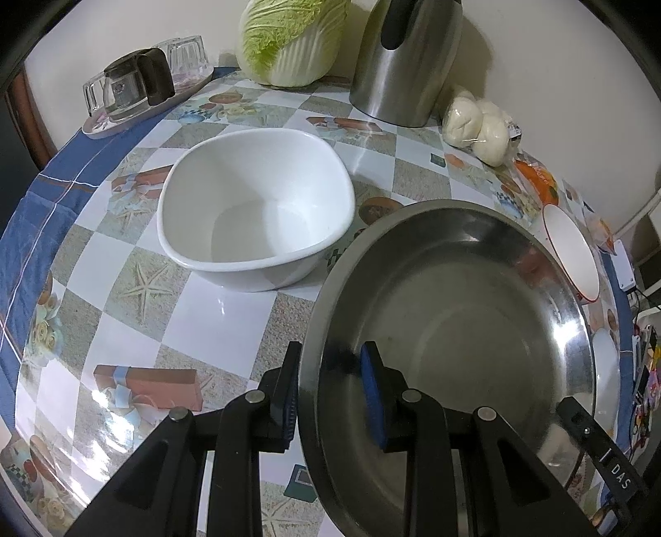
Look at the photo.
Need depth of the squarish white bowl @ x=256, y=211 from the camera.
19 centimetres
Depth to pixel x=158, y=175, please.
20 centimetres
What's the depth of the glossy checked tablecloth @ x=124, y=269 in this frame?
15 centimetres
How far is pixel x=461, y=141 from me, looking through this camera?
27 centimetres
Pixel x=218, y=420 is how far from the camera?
7 centimetres
